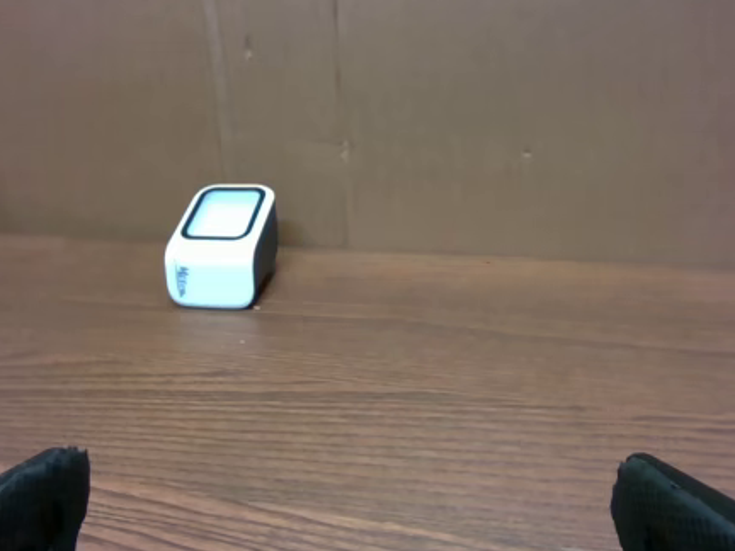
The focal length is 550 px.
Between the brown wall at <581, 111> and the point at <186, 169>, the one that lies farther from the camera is the point at <186, 169>.
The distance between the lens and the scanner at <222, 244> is 51 cm.
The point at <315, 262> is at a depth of 62 cm.
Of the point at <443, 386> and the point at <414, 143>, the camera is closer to the point at <443, 386>.
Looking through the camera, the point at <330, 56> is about 57 cm away.
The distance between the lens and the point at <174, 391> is 41 cm.
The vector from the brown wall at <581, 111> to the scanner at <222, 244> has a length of 37 cm.
